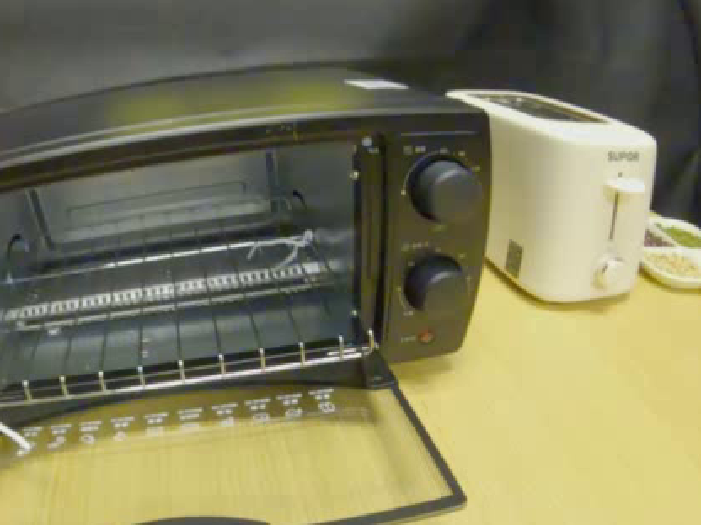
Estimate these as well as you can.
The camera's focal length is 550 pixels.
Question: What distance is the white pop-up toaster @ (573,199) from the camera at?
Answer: approximately 40 cm

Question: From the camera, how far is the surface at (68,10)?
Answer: approximately 53 cm

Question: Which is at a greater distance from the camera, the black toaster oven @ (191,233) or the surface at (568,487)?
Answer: the black toaster oven @ (191,233)

